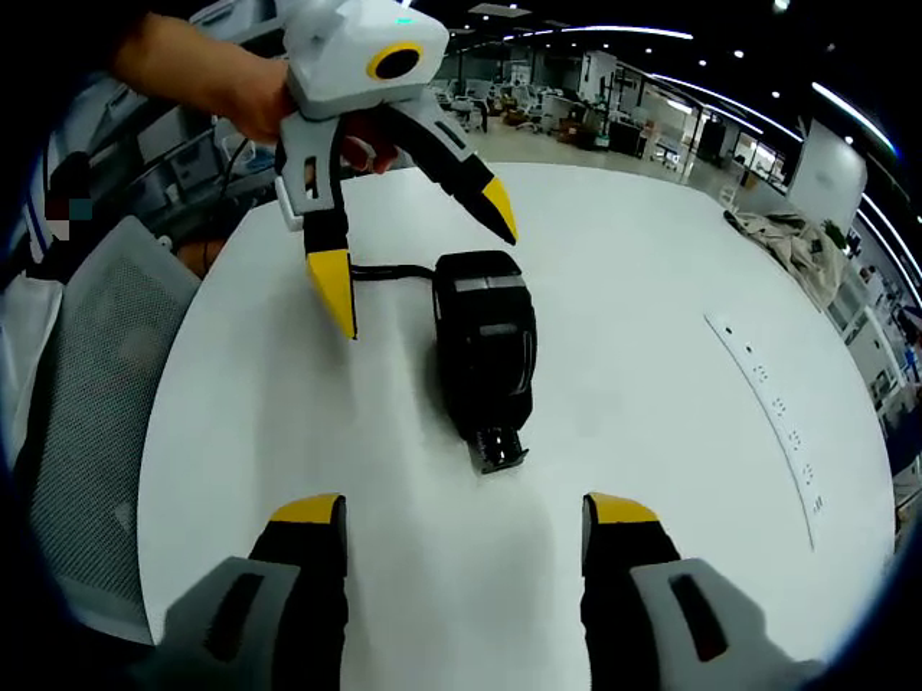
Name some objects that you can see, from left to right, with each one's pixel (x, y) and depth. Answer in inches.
1. office chair: [461, 107]; 134.8 in
2. office chair: [529, 101]; 142.7 in
3. cardboard box: [568, 128]; 132.4 in

